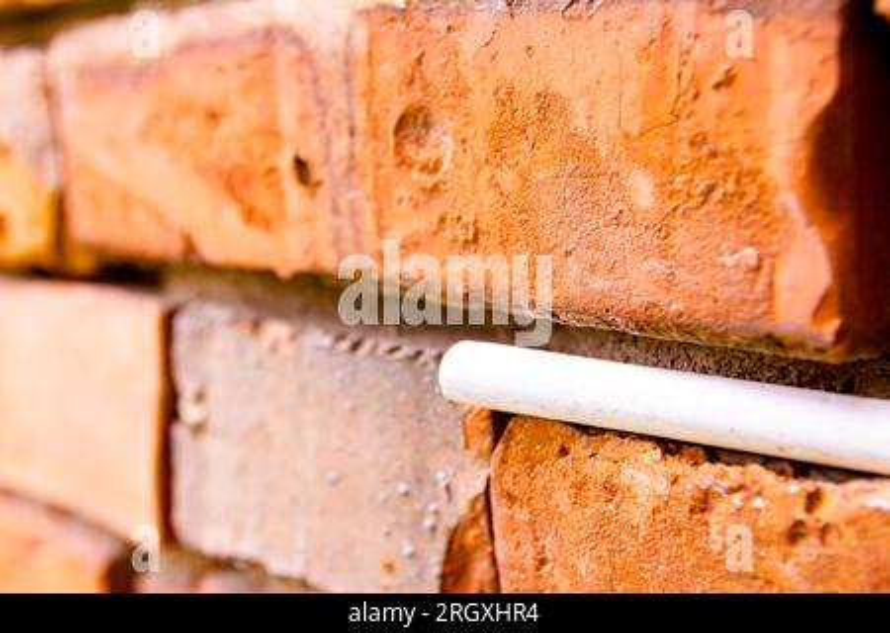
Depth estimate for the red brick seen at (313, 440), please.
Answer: approximately 42.9 cm
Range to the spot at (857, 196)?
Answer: approximately 32.2 cm
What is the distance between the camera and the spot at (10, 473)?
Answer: approximately 52.4 cm
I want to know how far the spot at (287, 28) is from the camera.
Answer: approximately 40.2 cm
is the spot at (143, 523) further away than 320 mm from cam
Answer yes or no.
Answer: yes
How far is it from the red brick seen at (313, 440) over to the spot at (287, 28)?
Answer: approximately 10.1 cm
